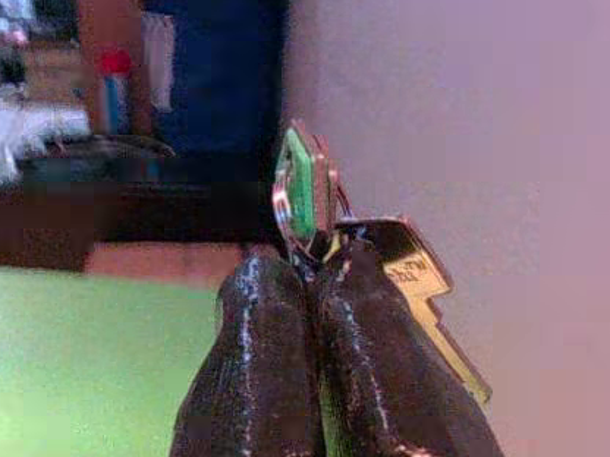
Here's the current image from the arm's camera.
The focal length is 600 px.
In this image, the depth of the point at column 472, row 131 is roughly 367 millimeters.
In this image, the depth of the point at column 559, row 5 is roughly 291 millimeters.
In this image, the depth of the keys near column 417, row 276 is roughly 111 millimeters.
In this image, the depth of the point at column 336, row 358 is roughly 71 millimeters.
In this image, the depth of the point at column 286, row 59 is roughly 1038 millimeters.
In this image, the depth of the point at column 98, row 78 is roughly 1157 millimeters.
